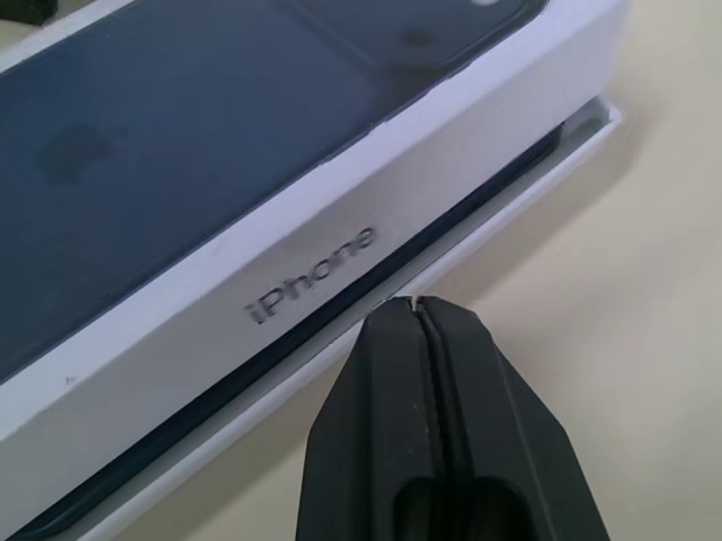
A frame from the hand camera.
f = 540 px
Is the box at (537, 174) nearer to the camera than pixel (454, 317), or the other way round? Pixel (454, 317)
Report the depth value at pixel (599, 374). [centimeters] 11.8 cm
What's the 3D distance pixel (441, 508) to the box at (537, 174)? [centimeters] 8.4 cm
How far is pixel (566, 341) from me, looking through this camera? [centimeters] 12.1 cm
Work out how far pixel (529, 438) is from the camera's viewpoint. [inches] 2.5 in
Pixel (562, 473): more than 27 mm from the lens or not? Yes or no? Yes
